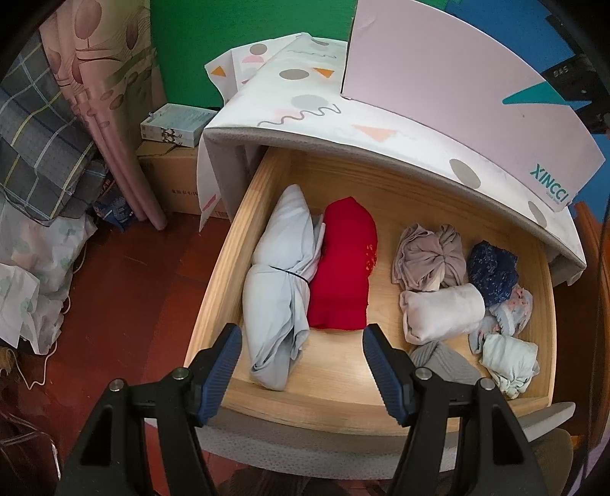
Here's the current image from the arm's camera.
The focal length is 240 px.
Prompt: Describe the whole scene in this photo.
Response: An open wooden drawer holds several rolled or bundled pieces of fabric in white, red, grey, pink and dark blue. Above it is a surface covered with a white patterned cloth, and two dark gripper fingers reach in from the bottom of the photo. A curtain, some boxes and a reddish tiled floor are visible on the left.

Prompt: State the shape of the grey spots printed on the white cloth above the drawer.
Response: The grey spots are round or oval.

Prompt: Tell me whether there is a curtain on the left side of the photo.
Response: Yes, a pinkish patterned curtain hangs on the left.

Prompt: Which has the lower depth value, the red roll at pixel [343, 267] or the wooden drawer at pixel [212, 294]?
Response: the wooden drawer

